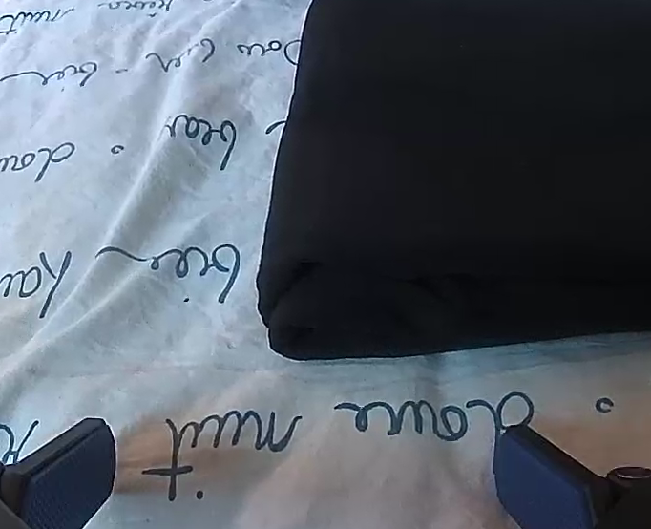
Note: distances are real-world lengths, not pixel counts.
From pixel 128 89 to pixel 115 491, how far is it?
0.181 m

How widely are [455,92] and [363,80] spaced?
3.2cm

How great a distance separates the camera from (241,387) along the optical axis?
17.5 cm

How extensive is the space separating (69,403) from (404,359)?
0.085m

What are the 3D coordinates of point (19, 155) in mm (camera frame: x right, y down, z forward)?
(-117, -42, 257)

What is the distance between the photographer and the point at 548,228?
17.5 centimetres

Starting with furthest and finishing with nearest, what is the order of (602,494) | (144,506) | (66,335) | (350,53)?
(350,53) > (66,335) > (144,506) > (602,494)

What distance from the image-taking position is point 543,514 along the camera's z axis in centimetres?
11.2

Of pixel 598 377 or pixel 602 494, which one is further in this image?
pixel 598 377

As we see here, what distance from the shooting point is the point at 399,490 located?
152 mm

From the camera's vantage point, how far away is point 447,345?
17.8 centimetres

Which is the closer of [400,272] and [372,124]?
[400,272]

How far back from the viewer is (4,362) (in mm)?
181

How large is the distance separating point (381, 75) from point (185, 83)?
84 mm

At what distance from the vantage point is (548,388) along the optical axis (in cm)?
16.9

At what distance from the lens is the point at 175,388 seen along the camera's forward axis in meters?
0.174

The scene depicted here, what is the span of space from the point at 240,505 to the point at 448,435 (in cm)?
5.0

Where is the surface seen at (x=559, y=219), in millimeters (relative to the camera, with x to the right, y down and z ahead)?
(60, -12, 178)

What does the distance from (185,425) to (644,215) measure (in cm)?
12.9

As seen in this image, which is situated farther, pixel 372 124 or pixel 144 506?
pixel 372 124

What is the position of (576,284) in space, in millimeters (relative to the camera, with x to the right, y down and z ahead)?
(62, 5, 172)

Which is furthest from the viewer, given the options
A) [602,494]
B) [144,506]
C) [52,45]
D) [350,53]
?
[52,45]

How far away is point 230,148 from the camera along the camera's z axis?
248 mm
